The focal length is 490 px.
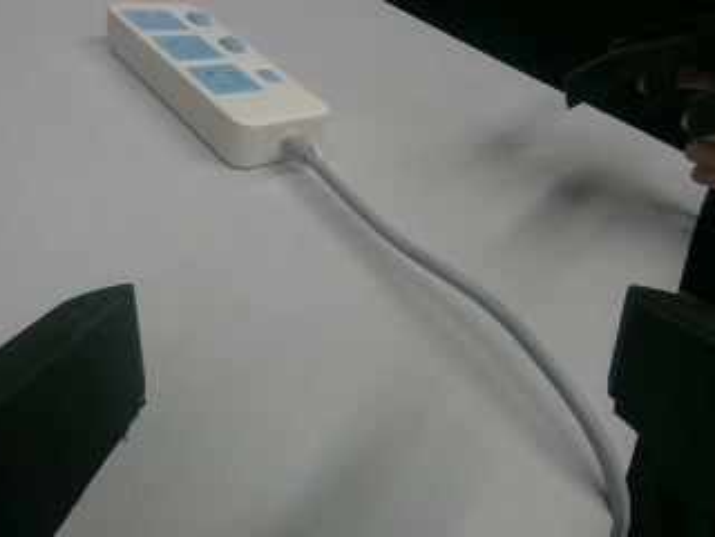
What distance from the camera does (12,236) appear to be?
19.4 cm

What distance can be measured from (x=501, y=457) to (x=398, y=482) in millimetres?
47

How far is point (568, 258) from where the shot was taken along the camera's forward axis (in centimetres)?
31.6

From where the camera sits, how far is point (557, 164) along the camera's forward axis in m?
0.414

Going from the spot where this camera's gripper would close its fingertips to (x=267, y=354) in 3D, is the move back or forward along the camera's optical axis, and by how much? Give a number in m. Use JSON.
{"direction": "forward", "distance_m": 0.079}

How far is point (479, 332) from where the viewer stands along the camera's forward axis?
0.789ft

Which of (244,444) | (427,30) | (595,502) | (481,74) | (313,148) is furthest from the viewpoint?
(427,30)

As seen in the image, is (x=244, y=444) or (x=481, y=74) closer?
(x=244, y=444)

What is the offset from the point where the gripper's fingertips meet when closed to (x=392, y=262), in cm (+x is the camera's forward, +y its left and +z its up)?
(14.4, -1.5, 1.0)

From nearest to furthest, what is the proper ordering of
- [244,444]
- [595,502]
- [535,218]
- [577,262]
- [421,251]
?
[244,444] → [595,502] → [421,251] → [577,262] → [535,218]

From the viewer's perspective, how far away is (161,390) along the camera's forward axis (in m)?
0.168

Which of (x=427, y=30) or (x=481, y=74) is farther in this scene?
(x=427, y=30)

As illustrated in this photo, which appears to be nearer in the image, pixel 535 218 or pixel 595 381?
pixel 595 381

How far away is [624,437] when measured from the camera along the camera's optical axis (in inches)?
8.63

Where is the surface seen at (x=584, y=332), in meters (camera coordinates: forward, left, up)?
(0.266, -0.121, -0.034)

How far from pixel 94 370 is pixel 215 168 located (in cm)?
21.4

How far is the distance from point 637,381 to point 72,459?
8.7 centimetres

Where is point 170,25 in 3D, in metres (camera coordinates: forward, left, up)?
(0.314, 0.124, 0.161)

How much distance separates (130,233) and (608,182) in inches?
14.98

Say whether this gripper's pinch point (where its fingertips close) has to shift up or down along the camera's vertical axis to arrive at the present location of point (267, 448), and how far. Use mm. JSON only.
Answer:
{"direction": "down", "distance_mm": 55}

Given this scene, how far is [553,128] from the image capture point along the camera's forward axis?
468mm

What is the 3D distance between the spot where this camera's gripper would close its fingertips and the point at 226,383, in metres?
0.090

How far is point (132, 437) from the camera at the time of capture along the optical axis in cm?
15.4

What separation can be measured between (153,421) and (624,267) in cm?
30.1

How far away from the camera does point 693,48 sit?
1.034ft

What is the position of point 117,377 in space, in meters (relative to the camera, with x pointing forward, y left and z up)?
(0.076, 0.039, -0.017)

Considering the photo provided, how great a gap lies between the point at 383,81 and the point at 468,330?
0.274 meters
